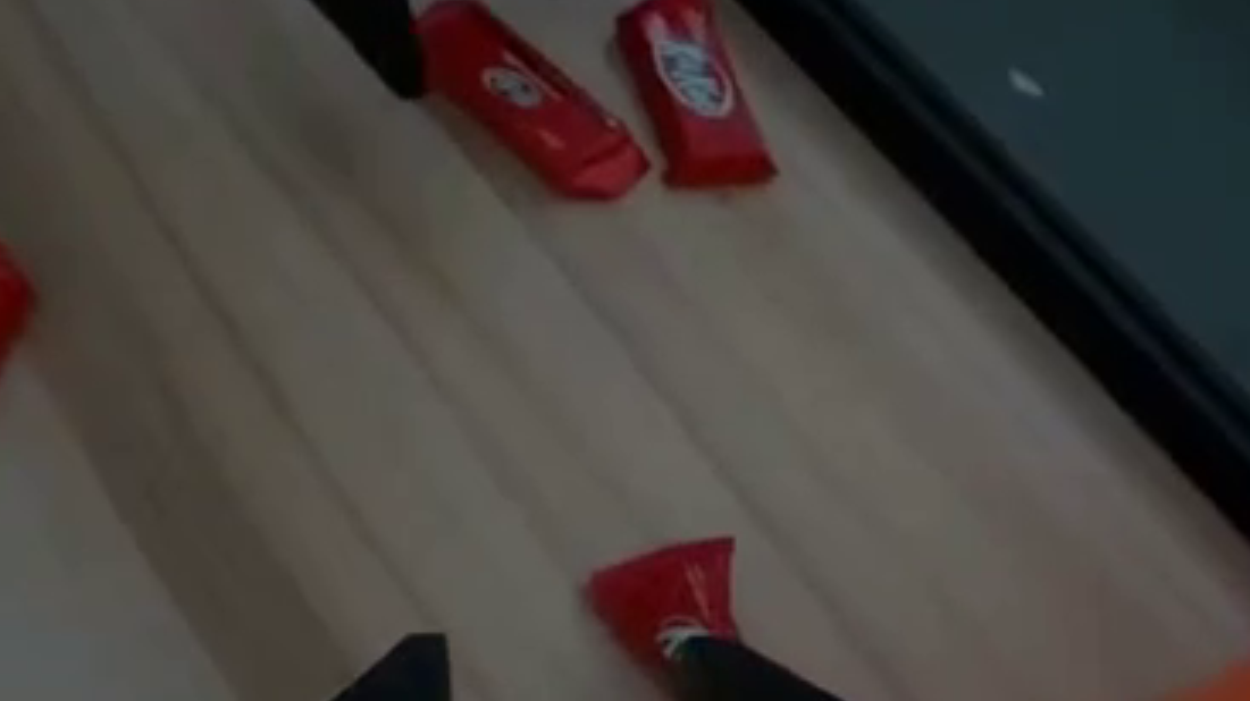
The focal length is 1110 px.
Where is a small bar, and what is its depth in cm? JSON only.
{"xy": [669, 593], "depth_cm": 27.2}
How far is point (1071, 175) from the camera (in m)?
1.57
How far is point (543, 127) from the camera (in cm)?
34.0
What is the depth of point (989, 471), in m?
0.32
